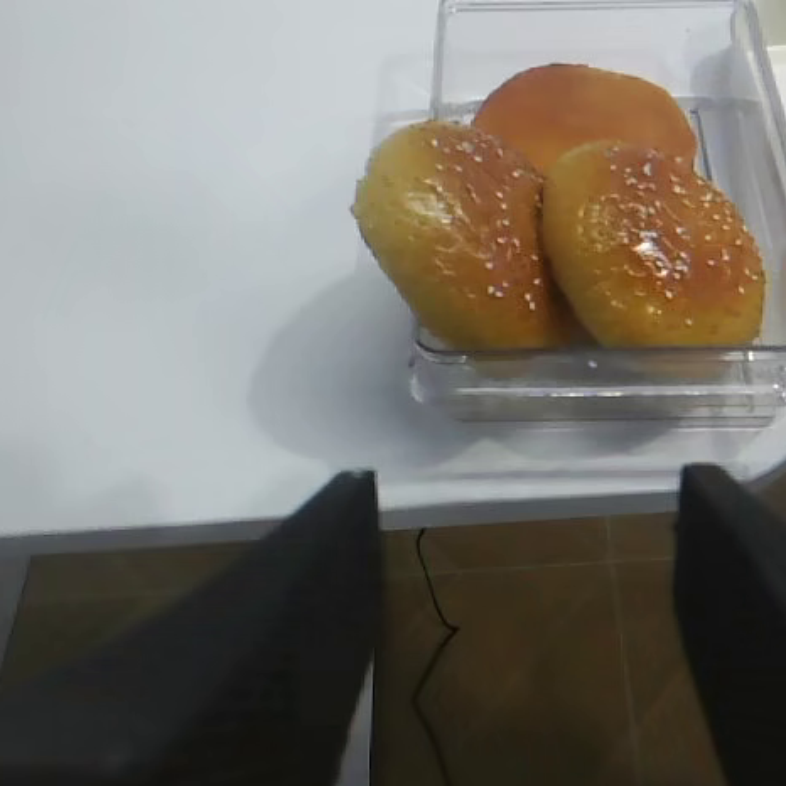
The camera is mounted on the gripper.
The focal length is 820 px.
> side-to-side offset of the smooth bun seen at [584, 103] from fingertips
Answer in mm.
right 30mm
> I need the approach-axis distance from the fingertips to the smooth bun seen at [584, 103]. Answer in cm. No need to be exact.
~27cm
